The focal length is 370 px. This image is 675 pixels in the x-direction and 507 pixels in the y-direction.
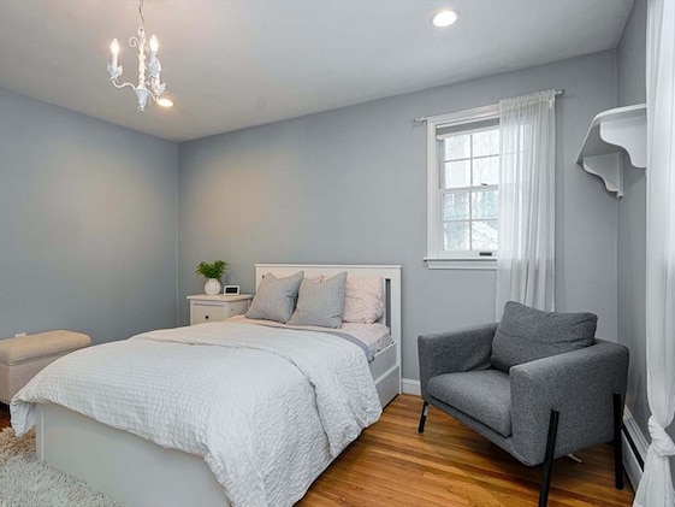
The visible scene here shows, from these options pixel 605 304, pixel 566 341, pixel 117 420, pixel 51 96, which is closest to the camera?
pixel 117 420

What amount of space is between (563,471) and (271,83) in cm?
327

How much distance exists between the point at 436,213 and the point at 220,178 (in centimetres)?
250

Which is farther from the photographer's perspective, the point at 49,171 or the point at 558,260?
the point at 49,171

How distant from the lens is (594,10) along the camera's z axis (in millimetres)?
2117

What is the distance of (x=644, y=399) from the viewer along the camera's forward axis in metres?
1.88

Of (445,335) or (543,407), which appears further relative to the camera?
(445,335)

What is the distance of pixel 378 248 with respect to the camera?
3.35 meters

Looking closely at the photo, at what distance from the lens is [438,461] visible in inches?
82.7

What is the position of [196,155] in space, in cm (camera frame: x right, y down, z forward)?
(-169, -117, 442)

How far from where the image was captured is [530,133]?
2.67 m

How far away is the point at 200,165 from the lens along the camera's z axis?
4396mm

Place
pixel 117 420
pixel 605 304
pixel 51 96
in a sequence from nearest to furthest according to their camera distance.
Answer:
pixel 117 420, pixel 605 304, pixel 51 96

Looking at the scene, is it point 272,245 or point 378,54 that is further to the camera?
point 272,245

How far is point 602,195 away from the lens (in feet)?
8.31

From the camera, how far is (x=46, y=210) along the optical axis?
3307 millimetres

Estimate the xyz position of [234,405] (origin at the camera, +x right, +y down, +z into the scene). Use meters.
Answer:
(-0.41, 0.60, 1.47)

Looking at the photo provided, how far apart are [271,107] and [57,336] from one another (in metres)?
2.71

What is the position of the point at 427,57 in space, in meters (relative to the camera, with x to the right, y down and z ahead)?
(0.64, -1.39, 2.62)

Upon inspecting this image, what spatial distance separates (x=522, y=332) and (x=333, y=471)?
4.45ft

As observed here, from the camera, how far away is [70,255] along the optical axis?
3485 mm

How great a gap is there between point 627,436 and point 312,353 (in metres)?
1.81

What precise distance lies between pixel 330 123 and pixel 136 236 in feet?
8.07
